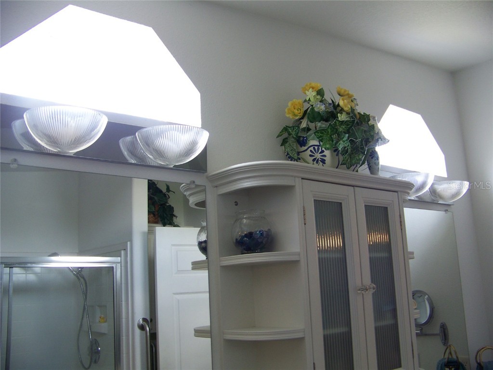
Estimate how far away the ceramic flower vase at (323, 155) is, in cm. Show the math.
Endpoints: (298, 154), (357, 168)
Real span ≈ 21.5 cm
Span in pixels = √((357 - 298)² + (168 - 154)²) = 61 px
Focal length ≈ 510 px
Distance = focal length · real span / span in pixels = 510 · 21.5 / 61 = 179.8 cm
